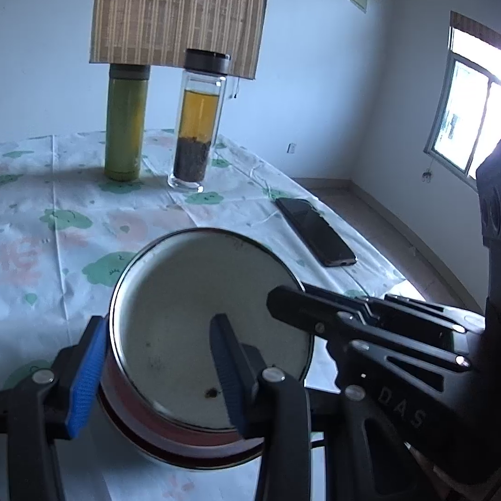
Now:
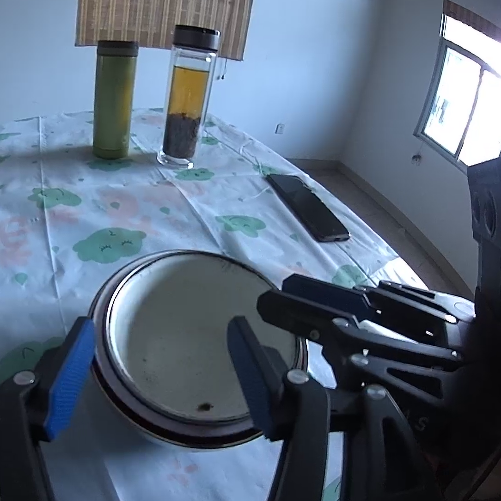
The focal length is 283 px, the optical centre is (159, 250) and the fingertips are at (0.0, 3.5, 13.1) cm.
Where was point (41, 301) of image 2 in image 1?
[50, 321]
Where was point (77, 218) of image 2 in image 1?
[87, 241]
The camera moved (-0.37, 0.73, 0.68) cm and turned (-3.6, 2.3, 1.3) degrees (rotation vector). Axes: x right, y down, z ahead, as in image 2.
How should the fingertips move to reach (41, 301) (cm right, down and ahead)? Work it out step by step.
In image 1: (50, 321)
Lens distortion: small
Corrected for the turn = (50, 321) rotated by (3.6, -2.3, -1.3) degrees = (40, 306)
Shift in y = 306 - 301 = 5 px, too small to triangulate
Estimated depth: about 21.5 cm
Right of the camera: about -9.7 cm
Down from the camera: about 4.1 cm
From the fingertips = (right, down, depth) - fingertips = (-9.7, 4.1, 21.5) - (0.0, 3.5, 13.1) = (-9.7, 0.6, 8.4) cm
Would closing now pinch that exact spot? no
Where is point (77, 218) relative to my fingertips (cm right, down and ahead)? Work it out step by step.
In image 1: (87, 241)
Lens distortion: small
Corrected for the turn = (87, 241) rotated by (3.6, -2.3, -1.3) degrees = (74, 225)
Shift in y = 225 - 218 = 7 px, too small to triangulate
Estimated depth: about 29.8 cm
Right of the camera: about -9.0 cm
Down from the camera: about -3.5 cm
From the fingertips = (right, down, depth) - fingertips = (-9.0, -3.5, 29.8) - (0.0, 3.5, 13.1) = (-9.0, -7.0, 16.7) cm
Would closing now pinch that exact spot? no
